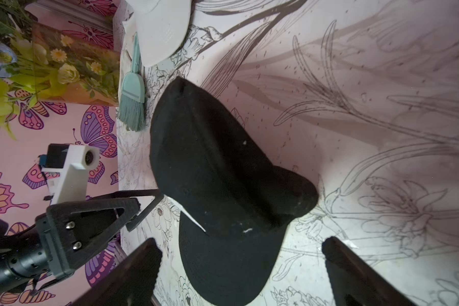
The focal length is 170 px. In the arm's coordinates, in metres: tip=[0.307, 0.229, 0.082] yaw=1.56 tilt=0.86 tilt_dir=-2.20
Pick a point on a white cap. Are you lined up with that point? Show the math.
White cap: pixel (162, 16)
Going straight down, the gripper lands at: (294, 217)
Error right in the picture ~ -0.206 m
Error up in the picture ~ 0.240 m
Picture right, in the arm's axes = (cos(yaw), sin(yaw)) = (cos(1.56), sin(1.56)) = (0.011, 1.000)
Picture up, in the arm's axes = (-sin(yaw), cos(yaw)) = (-1.000, 0.011)
Move = error right * picture right + error up * picture up = -0.206 * (0.011, 1.000) + 0.240 * (-1.000, 0.011) = (-0.242, -0.203) m
Goal = tip + move = (0.307, 0.229) + (-0.242, -0.203) = (0.065, 0.026) m
Distance to move = sqrt((-0.242)**2 + (-0.203)**2) = 0.316 m
Lined up (within 0.02 m)? 0.316 >= 0.02, so no
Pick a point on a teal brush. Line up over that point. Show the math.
Teal brush: pixel (131, 103)
Going straight down, the gripper lands at: (294, 217)
Error right in the picture ~ -0.389 m
Error up in the picture ~ 0.147 m
Picture right, in the arm's axes = (cos(yaw), sin(yaw)) = (cos(1.56), sin(1.56)) = (0.011, 1.000)
Picture up, in the arm's axes = (-sin(yaw), cos(yaw)) = (-1.000, 0.011)
Move = error right * picture right + error up * picture up = -0.389 * (0.011, 1.000) + 0.147 * (-1.000, 0.011) = (-0.151, -0.387) m
Goal = tip + move = (0.307, 0.229) + (-0.151, -0.387) = (0.156, -0.158) m
Distance to move = sqrt((-0.151)**2 + (-0.387)**2) = 0.415 m
Lined up to begin with (within 0.02 m)? 0.415 >= 0.02, so no
